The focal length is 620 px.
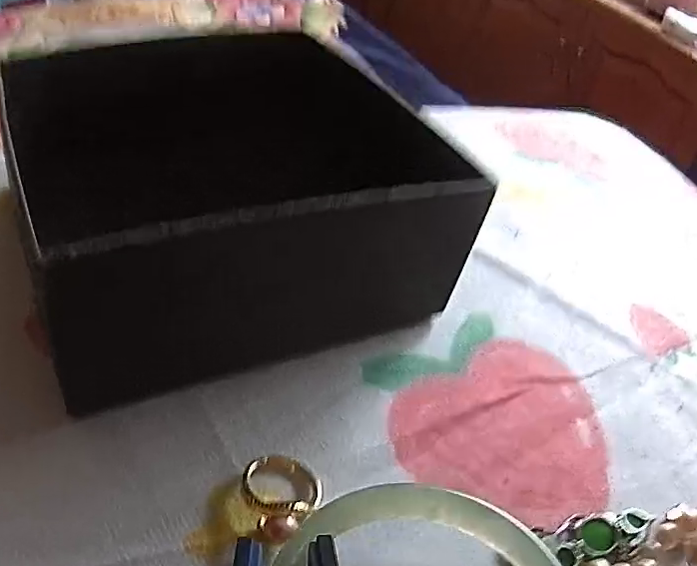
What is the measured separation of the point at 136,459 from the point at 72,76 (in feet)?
0.474

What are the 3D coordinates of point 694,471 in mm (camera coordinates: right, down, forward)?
(126, 60, 188)

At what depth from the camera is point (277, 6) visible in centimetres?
125.0

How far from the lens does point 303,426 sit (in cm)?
16.6

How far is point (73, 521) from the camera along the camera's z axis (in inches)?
5.10

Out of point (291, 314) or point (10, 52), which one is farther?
point (10, 52)

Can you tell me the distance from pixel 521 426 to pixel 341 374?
5.9 cm

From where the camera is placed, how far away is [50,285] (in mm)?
118

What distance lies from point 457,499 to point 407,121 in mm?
125

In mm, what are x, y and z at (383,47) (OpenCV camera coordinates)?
(81, -493, 1214)

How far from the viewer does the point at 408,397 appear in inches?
7.18

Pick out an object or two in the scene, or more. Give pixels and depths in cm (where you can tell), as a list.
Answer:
- gold ring [280,485]
- open black box [228,204]
- green-stone pendant [597,533]: 15.5 cm
- pale green jade bangle [487,523]

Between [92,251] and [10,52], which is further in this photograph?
[10,52]

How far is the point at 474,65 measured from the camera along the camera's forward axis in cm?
163.4

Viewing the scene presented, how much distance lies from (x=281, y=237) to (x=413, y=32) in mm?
1845

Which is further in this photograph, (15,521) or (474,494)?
(474,494)

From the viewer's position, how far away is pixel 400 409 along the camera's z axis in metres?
0.179

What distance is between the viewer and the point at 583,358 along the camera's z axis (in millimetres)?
216
